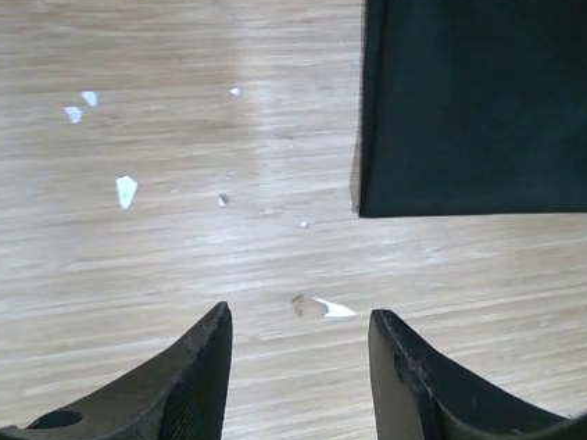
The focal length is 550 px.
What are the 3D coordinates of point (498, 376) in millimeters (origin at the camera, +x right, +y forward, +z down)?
(139, 357, 106)

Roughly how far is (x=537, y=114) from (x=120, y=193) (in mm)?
221

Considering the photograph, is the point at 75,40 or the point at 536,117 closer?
the point at 75,40

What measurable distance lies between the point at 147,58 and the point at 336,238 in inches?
5.14

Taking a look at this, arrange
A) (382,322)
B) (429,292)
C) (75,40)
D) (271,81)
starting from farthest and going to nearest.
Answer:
1. (429,292)
2. (271,81)
3. (75,40)
4. (382,322)

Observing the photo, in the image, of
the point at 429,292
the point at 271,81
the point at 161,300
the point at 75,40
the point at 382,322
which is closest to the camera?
the point at 382,322

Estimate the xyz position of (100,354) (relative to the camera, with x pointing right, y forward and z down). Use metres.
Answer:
(-0.103, 0.291, 0.072)

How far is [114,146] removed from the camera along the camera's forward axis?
261 mm

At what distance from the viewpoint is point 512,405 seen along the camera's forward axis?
0.077 m

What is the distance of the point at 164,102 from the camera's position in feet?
0.852

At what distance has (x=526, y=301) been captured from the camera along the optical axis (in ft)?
1.123

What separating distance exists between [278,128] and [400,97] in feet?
0.208

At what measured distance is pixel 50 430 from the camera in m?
0.066

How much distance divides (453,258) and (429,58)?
0.383 feet

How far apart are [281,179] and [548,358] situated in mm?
229

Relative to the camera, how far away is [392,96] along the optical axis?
0.275 m

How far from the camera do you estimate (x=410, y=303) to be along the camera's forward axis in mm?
323

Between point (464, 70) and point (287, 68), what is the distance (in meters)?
0.090

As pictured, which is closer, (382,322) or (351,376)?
(382,322)

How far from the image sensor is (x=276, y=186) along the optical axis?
28.4 cm

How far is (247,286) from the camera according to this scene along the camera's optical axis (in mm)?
297

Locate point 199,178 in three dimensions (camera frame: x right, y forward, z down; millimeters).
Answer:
(-46, 274, -20)

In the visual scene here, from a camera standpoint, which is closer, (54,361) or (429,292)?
(54,361)
